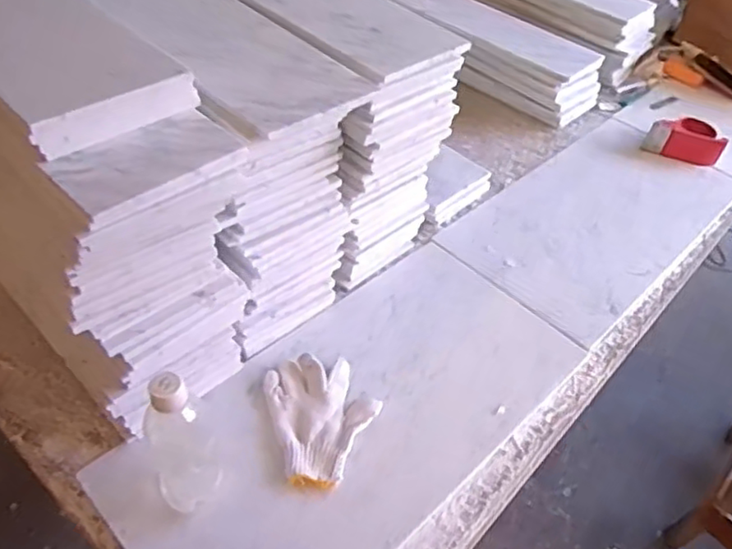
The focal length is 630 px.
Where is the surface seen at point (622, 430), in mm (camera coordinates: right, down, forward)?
(731, 444, 1789)

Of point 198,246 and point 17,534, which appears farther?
point 17,534

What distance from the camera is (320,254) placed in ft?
2.821

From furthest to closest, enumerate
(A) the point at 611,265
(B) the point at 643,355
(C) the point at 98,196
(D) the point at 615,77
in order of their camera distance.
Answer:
(B) the point at 643,355, (D) the point at 615,77, (A) the point at 611,265, (C) the point at 98,196

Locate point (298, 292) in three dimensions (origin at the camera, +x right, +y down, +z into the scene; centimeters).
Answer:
(-9.3, 2.4, 86.9)

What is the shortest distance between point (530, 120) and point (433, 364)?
717 mm

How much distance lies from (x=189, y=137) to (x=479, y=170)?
2.184 feet

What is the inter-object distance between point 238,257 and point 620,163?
86.1 cm

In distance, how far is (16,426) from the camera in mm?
786

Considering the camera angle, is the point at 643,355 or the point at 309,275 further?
the point at 643,355

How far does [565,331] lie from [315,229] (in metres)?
0.402

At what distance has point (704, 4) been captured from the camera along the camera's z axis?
161.1 centimetres

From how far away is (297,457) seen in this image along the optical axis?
29.09 inches

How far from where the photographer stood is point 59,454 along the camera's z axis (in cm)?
77.0

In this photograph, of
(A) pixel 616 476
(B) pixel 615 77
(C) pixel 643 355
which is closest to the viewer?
(B) pixel 615 77

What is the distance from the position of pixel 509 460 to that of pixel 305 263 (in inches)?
14.36

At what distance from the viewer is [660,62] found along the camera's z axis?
1.544 metres

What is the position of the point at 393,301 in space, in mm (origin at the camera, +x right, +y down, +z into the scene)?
(42, 40, 944)

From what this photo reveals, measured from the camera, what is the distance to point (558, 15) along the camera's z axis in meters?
1.469

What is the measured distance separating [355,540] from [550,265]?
549 millimetres

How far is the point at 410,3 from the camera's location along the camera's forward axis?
1.470m

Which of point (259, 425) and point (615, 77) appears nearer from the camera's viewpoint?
point (259, 425)

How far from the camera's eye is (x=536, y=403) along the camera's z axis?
0.828 m
